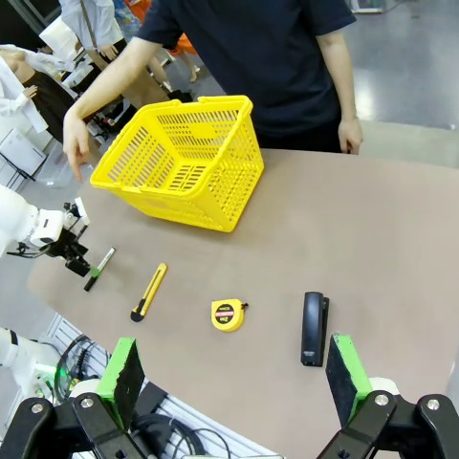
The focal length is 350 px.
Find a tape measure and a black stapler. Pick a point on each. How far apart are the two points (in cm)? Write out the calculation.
Tape measure: at (227, 311), depth: about 62.8 cm
Black stapler: at (316, 303), depth: about 52.2 cm
Offset in the image plane: about 14.4 cm
Depth offset = 62.8 - 52.2 = 10.6 cm
Straight-line distance = sqrt(offset in the image plane^2 + depth offset^2) = sqrt(14.4^2 + 10.6^2) = 17.9 cm
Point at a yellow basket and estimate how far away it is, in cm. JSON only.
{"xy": [185, 163], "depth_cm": 93.1}
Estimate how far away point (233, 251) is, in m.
0.718
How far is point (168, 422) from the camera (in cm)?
71.0
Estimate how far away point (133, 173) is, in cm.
84.6
